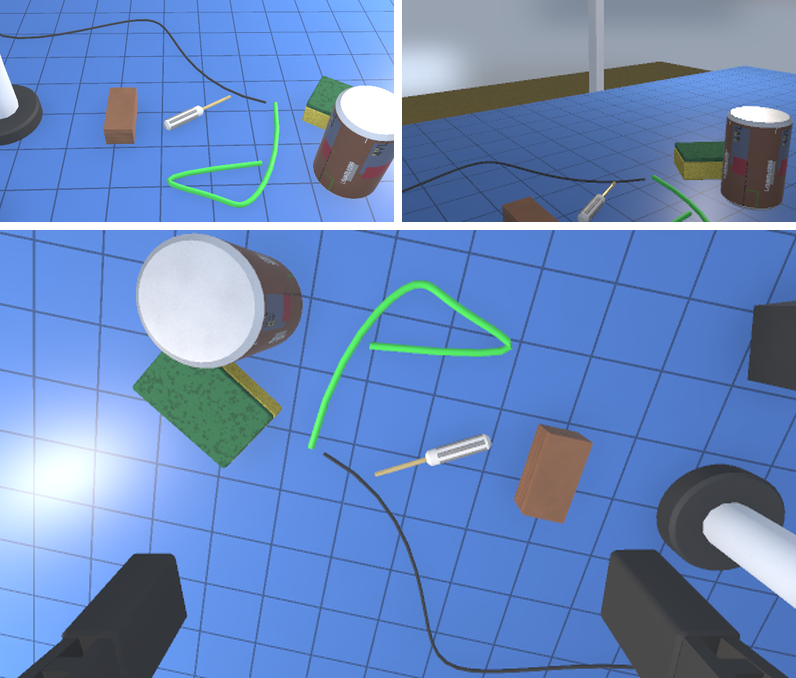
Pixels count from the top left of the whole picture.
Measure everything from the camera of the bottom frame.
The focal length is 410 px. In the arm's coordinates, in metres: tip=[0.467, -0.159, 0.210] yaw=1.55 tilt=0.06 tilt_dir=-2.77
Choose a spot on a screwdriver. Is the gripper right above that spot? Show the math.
Screwdriver: at (447, 453)
Where the gripper would land: (392, 369)
Error right in the image ≈ 0.043 m
Error up in the image ≈ -0.069 m
Image right, in the arm's axes = (cos(yaw), sin(yaw)) = (cos(1.55), sin(1.55)) = (0.021, 1.000)
Image up, in the arm's axes = (-sin(yaw), cos(yaw)) = (-1.000, 0.021)
Move = error right × image right + error up × image up = 0.043 × (0.021, 1.000) + (-0.069) × (-1.000, 0.021) = (0.070, 0.042) m
Target = tip + move = (0.467, -0.159) + (0.070, 0.042) = (0.537, -0.117) m
Distance to move = √(0.070² + 0.042²) = 0.082 m
Lined up (within 0.02 m)? 0.082 ≥ 0.02, so no
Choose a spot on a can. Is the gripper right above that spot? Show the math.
Can: at (215, 301)
Where the gripper would land: (392, 369)
Error right in the image ≈ -0.097 m
Error up in the image ≈ 0.058 m
Image right, in the arm's axes = (cos(yaw), sin(yaw)) = (cos(1.55), sin(1.55)) = (0.021, 1.000)
Image up, in the arm's axes = (-sin(yaw), cos(yaw)) = (-1.000, 0.021)
Move = error right × image right + error up × image up = -0.097 × (0.021, 1.000) + 0.058 × (-1.000, 0.021) = (-0.060, -0.096) m
Target = tip + move = (0.467, -0.159) + (-0.060, -0.096) = (0.407, -0.255) m
Distance to move = √((-0.060)² + (-0.096)²) = 0.113 m
Lined up (within 0.02 m)? 0.113 ≥ 0.02, so no
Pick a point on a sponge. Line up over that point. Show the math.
Sponge: at (208, 405)
Where the gripper would land: (392, 369)
Error right in the image ≈ -0.145 m
Error up in the image ≈ -0.020 m
Image right, in the arm's axes = (cos(yaw), sin(yaw)) = (cos(1.55), sin(1.55)) = (0.021, 1.000)
Image up, in the arm's axes = (-sin(yaw), cos(yaw)) = (-1.000, 0.021)
Move = error right × image right + error up × image up = -0.145 × (0.021, 1.000) + (-0.020) × (-1.000, 0.021) = (0.017, -0.145) m
Target = tip + move = (0.467, -0.159) + (0.017, -0.145) = (0.484, -0.304) m
Distance to move = √(0.017² + (-0.145)²) = 0.146 m
Lined up already (within 0.02 m)? 0.146 ≥ 0.02, so no
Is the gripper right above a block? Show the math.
Block: at (552, 473)
Where the gripper would land: (392, 369)
Error right in the image ≈ 0.126 m
Error up in the image ≈ -0.082 m
Image right, in the arm's axes = (cos(yaw), sin(yaw)) = (cos(1.55), sin(1.55)) = (0.021, 1.000)
Image up, in the arm's axes = (-sin(yaw), cos(yaw)) = (-1.000, 0.021)
Move = error right × image right + error up × image up = 0.126 × (0.021, 1.000) + (-0.082) × (-1.000, 0.021) = (0.085, 0.124) m
Target = tip + move = (0.467, -0.159) + (0.085, 0.124) = (0.552, -0.035) m
Distance to move = √(0.085² + 0.124²) = 0.150 m
Lined up (within 0.02 m)? 0.150 ≥ 0.02, so no
